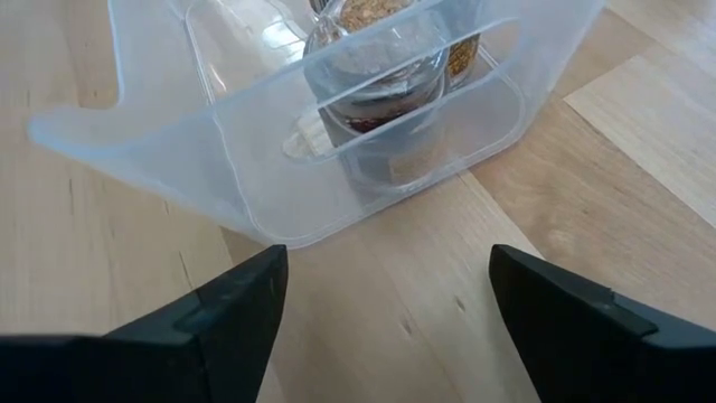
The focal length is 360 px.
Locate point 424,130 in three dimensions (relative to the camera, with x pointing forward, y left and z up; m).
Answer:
(0.102, -0.018, 0.020)

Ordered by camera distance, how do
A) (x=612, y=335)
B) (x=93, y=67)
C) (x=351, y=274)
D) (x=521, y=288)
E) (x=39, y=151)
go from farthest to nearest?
(x=93, y=67) → (x=39, y=151) → (x=351, y=274) → (x=521, y=288) → (x=612, y=335)

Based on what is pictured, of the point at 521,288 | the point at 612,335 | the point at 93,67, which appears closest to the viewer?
the point at 612,335

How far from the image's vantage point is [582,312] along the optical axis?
7.2 centimetres

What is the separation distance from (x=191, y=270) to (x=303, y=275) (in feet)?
0.150

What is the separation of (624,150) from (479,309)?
3.07 inches

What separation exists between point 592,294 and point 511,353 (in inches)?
1.74

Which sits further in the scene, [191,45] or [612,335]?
[191,45]

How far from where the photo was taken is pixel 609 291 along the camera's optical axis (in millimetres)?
75

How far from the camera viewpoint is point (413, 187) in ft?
0.428

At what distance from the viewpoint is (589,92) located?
0.141 m

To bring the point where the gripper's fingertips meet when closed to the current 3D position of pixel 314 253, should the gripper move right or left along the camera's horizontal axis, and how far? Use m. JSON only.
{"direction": "left", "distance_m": 0.026}

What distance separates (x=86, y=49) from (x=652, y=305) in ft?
0.994

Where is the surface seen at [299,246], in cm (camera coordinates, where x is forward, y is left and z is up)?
(13.7, 2.2, -1.7)

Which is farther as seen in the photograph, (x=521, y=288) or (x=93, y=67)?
(x=93, y=67)

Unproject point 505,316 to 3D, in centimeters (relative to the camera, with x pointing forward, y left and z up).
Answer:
(10.2, -4.1, -3.2)

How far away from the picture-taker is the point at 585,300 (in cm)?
7.1

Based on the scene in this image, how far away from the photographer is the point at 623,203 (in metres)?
0.121

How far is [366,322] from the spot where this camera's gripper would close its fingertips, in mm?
26

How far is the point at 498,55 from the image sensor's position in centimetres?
15.8

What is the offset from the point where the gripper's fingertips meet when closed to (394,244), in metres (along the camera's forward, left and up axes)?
(0.021, -0.002, 0.003)

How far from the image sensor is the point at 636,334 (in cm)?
6.0

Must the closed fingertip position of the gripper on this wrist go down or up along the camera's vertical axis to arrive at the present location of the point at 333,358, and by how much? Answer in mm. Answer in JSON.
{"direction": "down", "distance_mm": 32}

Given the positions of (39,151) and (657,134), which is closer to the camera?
(657,134)

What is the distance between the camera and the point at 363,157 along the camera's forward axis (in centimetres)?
10.7

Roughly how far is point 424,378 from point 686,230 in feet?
0.309

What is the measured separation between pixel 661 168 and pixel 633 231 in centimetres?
2.6
